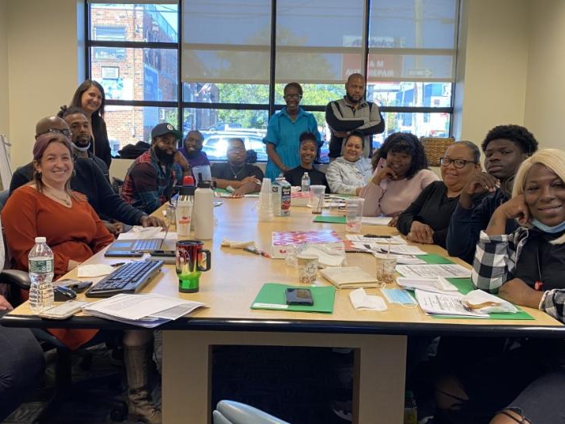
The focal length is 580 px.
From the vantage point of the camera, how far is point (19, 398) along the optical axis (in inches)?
72.3

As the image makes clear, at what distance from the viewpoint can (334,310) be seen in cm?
163

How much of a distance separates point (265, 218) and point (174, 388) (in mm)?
1485

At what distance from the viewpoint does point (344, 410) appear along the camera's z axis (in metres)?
2.38

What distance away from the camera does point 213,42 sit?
21.8ft

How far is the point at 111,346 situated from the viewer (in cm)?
281

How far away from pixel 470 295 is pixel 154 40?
5743 mm

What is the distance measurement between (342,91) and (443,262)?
482cm

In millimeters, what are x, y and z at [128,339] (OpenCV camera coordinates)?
(-596, 493, 2213)

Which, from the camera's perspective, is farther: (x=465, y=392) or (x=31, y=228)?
(x=31, y=228)

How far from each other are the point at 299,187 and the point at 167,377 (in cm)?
295

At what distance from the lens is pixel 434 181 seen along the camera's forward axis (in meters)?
3.05

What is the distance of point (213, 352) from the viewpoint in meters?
3.14

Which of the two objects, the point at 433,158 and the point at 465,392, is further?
the point at 433,158

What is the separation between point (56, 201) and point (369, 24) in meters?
5.15

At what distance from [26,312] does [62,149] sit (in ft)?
3.62

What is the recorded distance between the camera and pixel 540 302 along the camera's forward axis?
1.70m

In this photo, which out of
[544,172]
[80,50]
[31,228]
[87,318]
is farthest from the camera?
[80,50]

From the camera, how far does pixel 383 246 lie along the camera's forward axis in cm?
256

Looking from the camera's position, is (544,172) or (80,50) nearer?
(544,172)

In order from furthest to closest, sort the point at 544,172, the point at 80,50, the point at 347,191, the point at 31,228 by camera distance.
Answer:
the point at 80,50
the point at 347,191
the point at 31,228
the point at 544,172

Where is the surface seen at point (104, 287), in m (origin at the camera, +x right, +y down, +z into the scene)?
(-0.54, 0.23, 1.72)

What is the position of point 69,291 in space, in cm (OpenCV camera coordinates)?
(-63, 23, 167)
